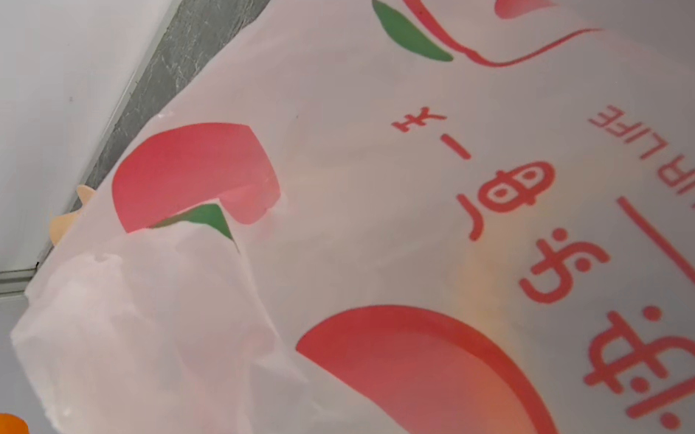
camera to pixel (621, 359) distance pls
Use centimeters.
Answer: 15.2 cm
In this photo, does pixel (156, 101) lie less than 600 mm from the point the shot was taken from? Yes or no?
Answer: yes
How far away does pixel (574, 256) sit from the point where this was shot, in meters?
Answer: 0.165 m
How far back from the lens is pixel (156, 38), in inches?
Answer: 18.4 in
